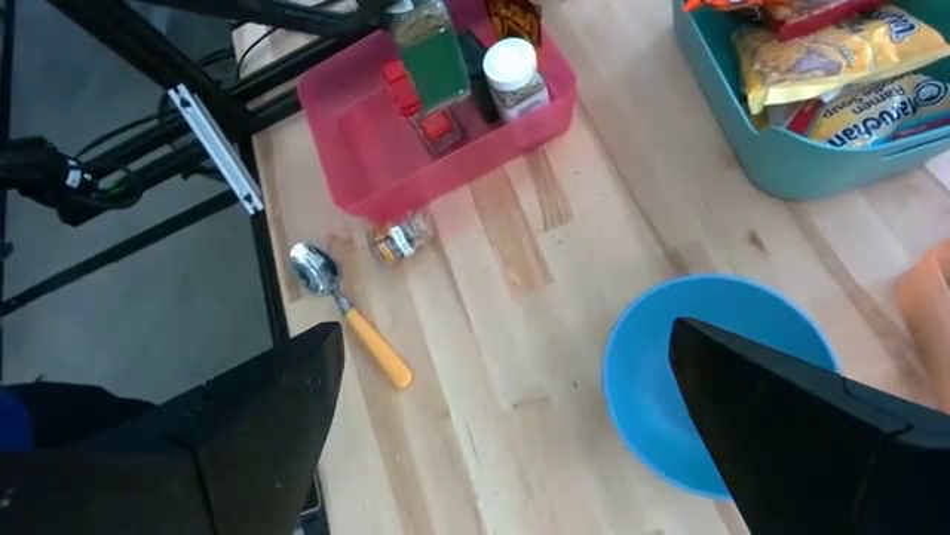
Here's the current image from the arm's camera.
If this image were displayed mirrored, would the packet at (879, 45) show up on the right or left half?
=> Left
To swap the places of the yellow handle and the packet at (879, 45), which way in the image must the packet at (879, 45) move, left or right?
=> Left
If you covered the half of the photo that doesn't show the part of the blue bowl at (723, 299), which half would stay visible, right or left?
=> Right
